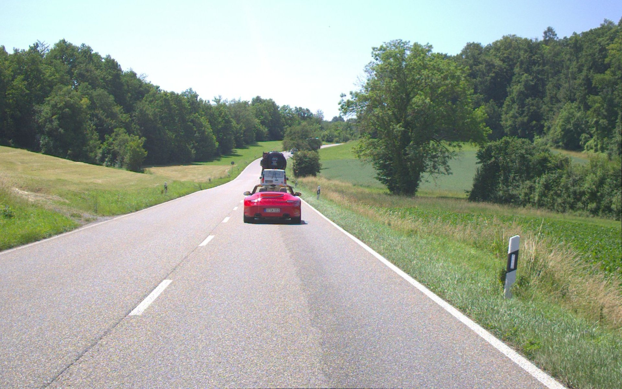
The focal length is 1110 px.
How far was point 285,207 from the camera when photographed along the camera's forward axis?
112ft

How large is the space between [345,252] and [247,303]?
30.2 ft

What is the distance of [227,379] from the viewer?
330 inches

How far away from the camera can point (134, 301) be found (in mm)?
13466

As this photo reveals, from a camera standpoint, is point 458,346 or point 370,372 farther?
point 458,346

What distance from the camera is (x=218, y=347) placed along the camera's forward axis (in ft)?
32.6

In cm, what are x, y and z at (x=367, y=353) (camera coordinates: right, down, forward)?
(51, 143, 977)

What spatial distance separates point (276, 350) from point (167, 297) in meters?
4.52

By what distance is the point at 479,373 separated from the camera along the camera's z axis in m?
8.75

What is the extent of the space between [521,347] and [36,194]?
33557 millimetres

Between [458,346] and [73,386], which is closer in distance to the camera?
[73,386]

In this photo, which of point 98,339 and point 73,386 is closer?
point 73,386

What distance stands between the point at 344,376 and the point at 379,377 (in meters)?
0.33

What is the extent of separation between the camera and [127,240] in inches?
997

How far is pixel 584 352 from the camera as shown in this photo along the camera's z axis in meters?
9.00

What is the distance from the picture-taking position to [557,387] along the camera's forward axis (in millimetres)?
8227

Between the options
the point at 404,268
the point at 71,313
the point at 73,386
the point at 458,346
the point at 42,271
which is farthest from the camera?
the point at 404,268

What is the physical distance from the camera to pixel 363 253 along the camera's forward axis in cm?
2192

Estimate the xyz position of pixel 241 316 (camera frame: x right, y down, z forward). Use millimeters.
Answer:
(-735, 1364, 12079)

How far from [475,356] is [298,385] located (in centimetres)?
201

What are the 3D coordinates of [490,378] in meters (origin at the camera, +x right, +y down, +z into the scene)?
(1.39, 1.43, 8.51)

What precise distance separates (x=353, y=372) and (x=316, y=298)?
17.0ft

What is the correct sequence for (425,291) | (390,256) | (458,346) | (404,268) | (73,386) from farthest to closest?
1. (390,256)
2. (404,268)
3. (425,291)
4. (458,346)
5. (73,386)
